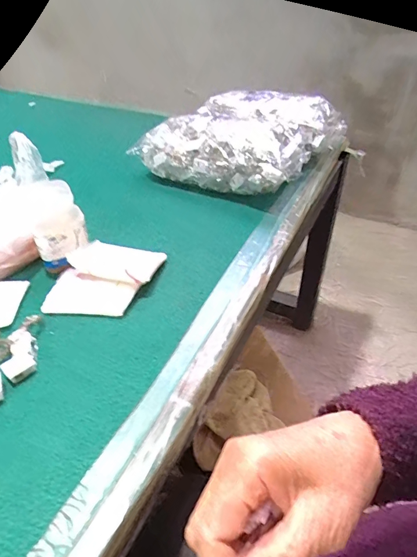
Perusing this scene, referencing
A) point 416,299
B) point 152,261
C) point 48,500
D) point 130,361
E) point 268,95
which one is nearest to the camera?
point 48,500

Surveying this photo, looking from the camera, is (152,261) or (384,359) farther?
(384,359)

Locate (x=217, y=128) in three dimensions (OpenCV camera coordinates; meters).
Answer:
(0.015, -0.246, 0.667)

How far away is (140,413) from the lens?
1.244 ft

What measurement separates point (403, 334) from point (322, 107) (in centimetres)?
78.9

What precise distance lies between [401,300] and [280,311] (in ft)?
1.43

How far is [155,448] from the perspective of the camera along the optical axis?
353mm

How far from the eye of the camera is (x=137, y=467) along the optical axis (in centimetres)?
34.0

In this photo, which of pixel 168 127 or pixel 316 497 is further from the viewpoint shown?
pixel 168 127

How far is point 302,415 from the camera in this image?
0.87 metres

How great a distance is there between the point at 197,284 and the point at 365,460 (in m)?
0.33

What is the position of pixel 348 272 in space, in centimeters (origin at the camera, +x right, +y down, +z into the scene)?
(51.2, -2.0, 149.3)

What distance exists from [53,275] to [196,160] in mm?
297

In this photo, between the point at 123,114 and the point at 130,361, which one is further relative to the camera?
the point at 123,114

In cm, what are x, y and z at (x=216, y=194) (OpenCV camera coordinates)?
(1.3, -14.1, 68.5)

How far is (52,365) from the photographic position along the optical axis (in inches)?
16.43

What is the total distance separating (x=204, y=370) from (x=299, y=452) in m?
0.20

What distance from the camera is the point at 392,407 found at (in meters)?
0.24

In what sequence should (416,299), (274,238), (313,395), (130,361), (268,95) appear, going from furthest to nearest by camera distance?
(416,299) > (313,395) > (268,95) > (274,238) > (130,361)

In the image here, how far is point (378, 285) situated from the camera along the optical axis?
1.44 meters

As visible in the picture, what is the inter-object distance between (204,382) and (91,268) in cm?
21.0

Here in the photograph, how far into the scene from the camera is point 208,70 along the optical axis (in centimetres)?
149.3

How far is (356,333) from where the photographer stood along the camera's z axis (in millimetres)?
1254
